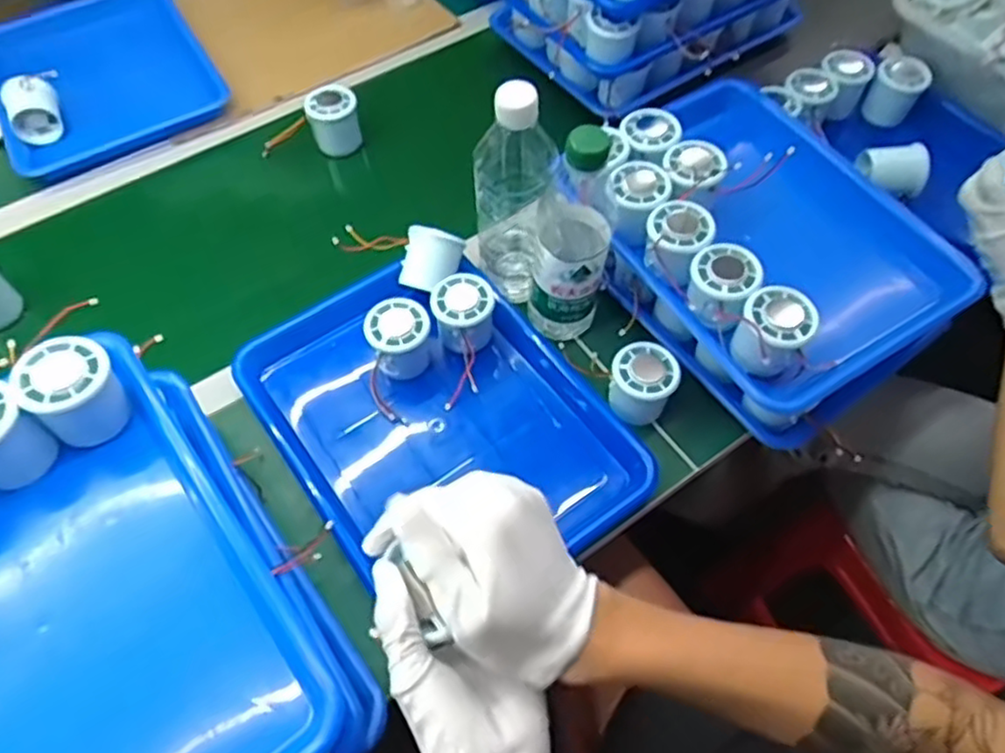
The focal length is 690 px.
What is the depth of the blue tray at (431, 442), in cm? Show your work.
Edge pixels: (393, 266), (579, 557)
Real size ≈ 31.1 cm
Apparent size = sqrt((579 - 393)^2 + (557 - 266)^2) = 345 px
Depth = focal length * real size / apparent size = 690 * 31.1 / 345 = 62.2 cm
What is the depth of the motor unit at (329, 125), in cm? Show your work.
Edge pixels: (325, 85), (343, 157)
Real size ≈ 8.7 cm
Apparent size = sqrt((343 - 325)^2 + (157 - 85)^2) = 74 px
Depth = focal length * real size / apparent size = 690 * 8.7 / 74 = 81.1 cm
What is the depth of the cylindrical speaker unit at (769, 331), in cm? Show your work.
Edge pixels: (791, 287), (757, 376)
Real size ≈ 7.6 cm
Apparent size = sqrt((791 - 757)^2 + (376 - 287)^2) = 95 px
Depth = focal length * real size / apparent size = 690 * 7.6 / 95 = 55.2 cm
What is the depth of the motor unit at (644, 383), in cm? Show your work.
Edge pixels: (644, 341), (644, 425)
Real size ≈ 7.5 cm
Apparent size = 425 - 341 = 84 px
Depth = focal length * real size / apparent size = 690 * 7.5 / 84 = 61.6 cm
